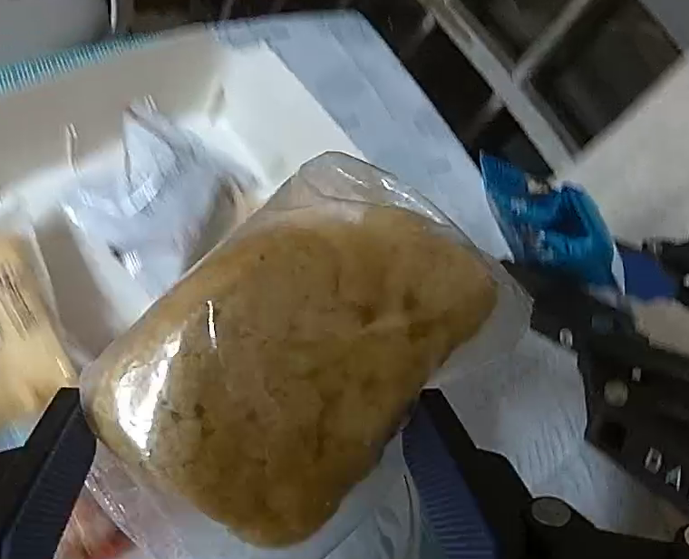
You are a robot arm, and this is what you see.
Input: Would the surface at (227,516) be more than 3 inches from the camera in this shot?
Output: yes
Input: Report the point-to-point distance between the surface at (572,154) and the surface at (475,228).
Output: ~4.7 inches
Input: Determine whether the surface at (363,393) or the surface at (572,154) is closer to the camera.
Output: The surface at (363,393) is closer.
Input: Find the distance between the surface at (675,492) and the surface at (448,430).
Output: 2.7 inches
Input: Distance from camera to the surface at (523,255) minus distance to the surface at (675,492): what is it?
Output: About 2.7 inches further away.
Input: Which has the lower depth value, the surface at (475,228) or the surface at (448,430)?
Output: The surface at (448,430).
